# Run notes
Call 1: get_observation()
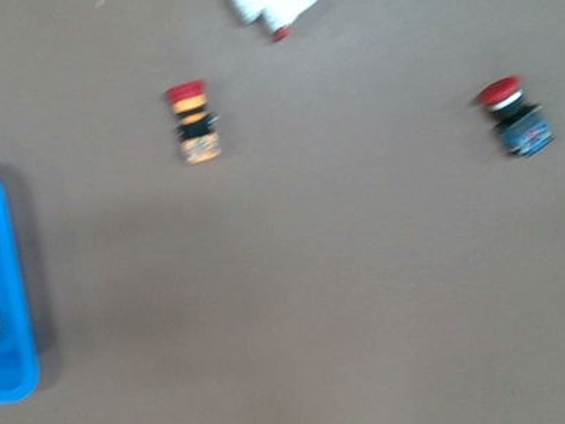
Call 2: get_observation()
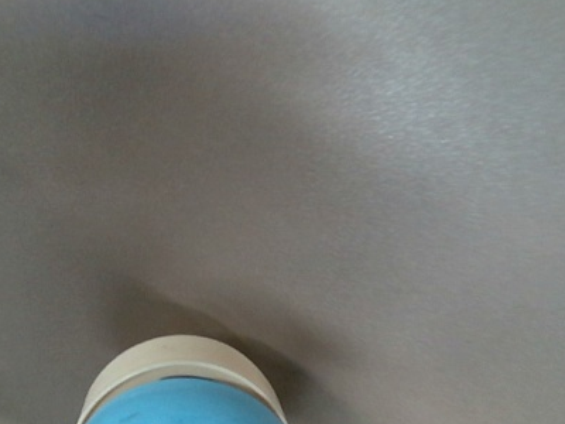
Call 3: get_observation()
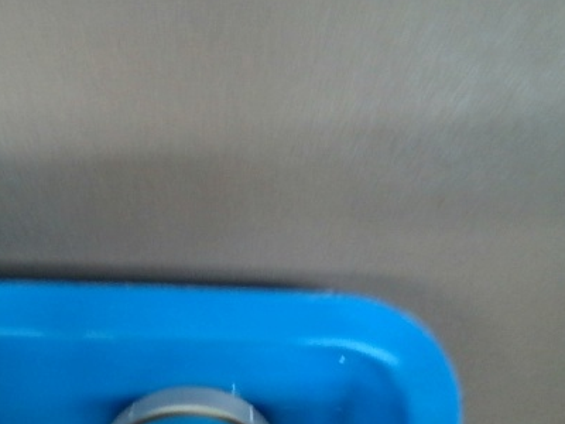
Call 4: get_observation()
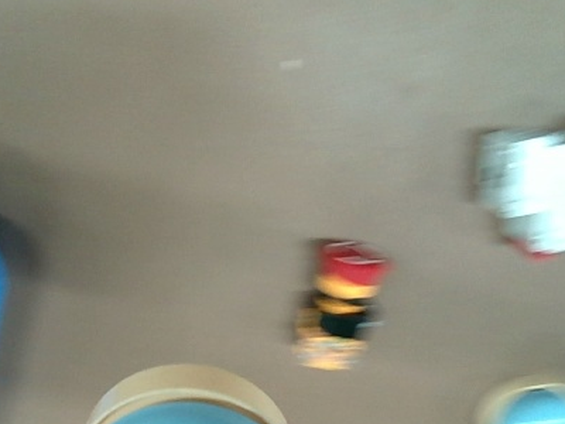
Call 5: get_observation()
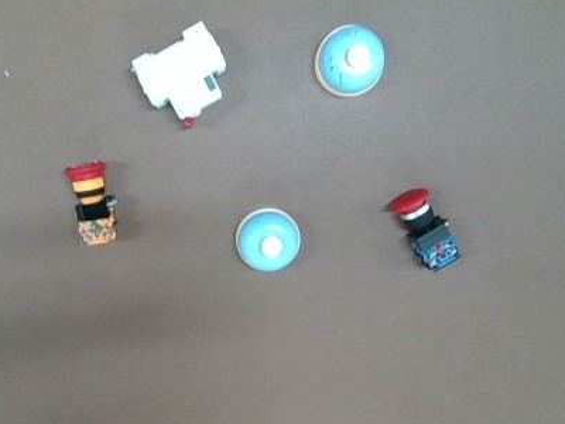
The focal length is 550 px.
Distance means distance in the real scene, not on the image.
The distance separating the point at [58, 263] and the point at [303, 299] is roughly 0.253 metres.
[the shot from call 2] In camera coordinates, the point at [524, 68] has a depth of 0.144 metres.
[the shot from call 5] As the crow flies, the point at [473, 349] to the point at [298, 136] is 0.293 metres.
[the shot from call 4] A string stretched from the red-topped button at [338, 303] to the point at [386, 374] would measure 0.084 metres.
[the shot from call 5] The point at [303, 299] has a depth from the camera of 0.567 metres.
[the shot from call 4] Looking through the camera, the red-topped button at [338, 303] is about 0.334 metres away.
